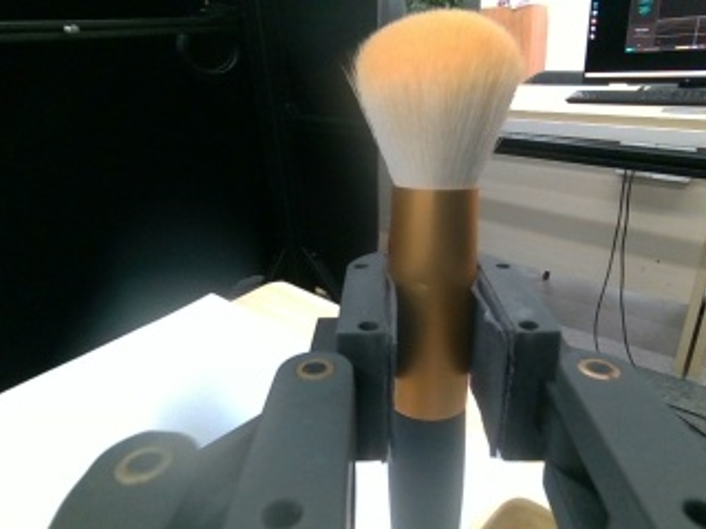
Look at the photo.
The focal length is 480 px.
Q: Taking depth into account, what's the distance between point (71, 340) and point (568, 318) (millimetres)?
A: Estimated: 1499 mm.
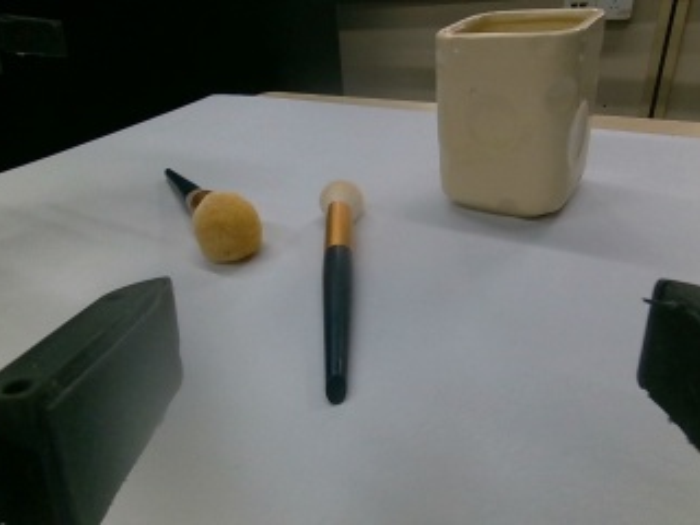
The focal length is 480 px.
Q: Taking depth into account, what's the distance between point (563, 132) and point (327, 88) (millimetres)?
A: Estimated: 1295 mm.
